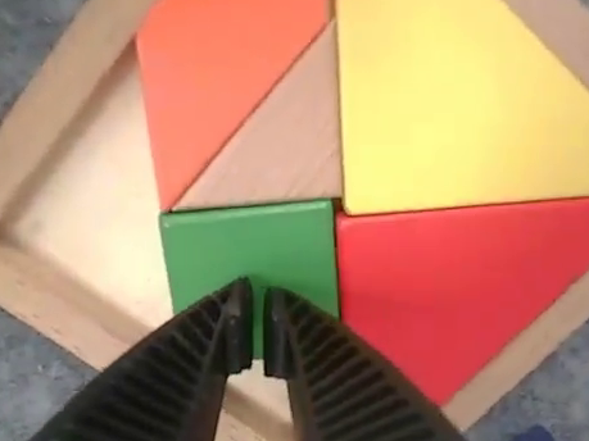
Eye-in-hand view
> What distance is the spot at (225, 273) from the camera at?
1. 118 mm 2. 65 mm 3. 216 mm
1
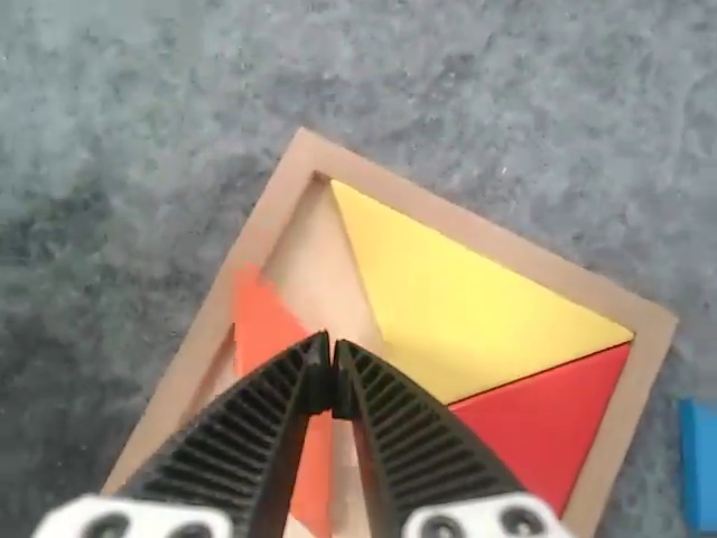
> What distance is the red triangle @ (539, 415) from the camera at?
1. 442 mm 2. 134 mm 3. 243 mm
2
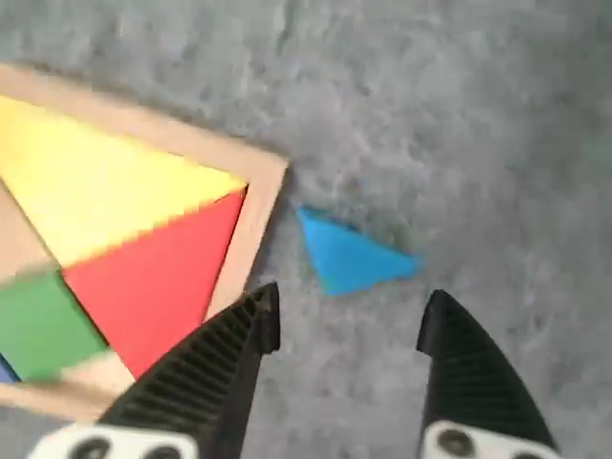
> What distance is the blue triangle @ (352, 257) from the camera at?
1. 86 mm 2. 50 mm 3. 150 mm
3
